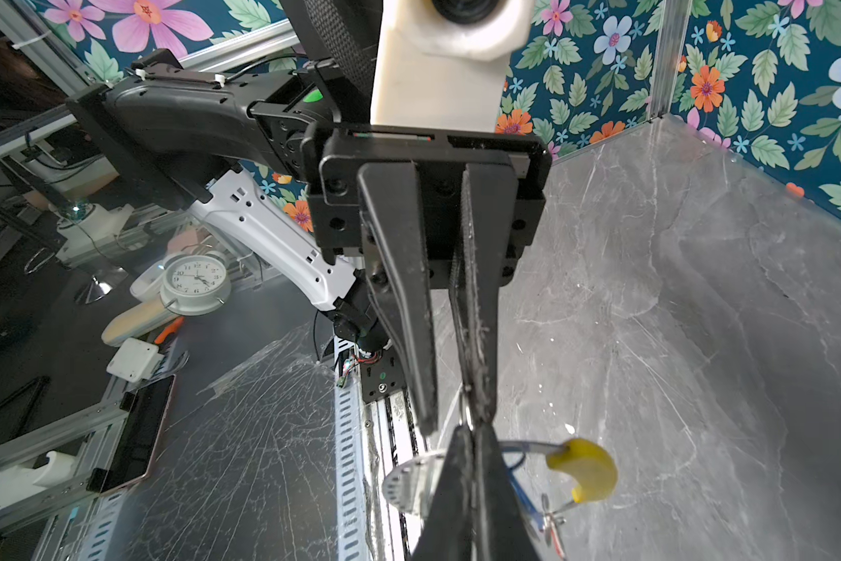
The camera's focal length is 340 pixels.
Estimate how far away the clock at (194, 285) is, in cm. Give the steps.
True size ≈ 11.8 cm
Edges: (191, 255), (198, 315)
Size in pixels = √((198 − 191)² + (315 − 255)²) = 60 px
Distance = focal length × true size ÷ size in pixels = 340 × 11.8 ÷ 60 = 66.9 cm
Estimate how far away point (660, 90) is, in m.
0.825
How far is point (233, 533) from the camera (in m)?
0.452
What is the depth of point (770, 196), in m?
0.606
